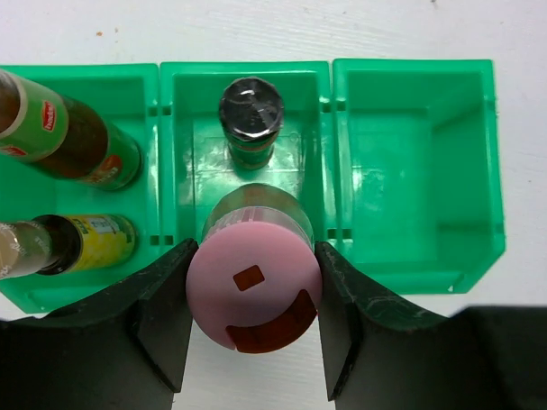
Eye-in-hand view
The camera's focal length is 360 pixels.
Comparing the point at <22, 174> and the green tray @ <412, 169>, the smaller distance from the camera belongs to the point at <22, 174>.
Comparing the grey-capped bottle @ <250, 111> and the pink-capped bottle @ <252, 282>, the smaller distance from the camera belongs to the pink-capped bottle.
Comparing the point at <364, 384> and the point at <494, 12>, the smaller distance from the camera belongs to the point at <364, 384>.
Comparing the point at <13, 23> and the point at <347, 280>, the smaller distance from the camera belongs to the point at <347, 280>.
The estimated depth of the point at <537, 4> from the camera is 349mm.
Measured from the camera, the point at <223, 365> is 310mm away.
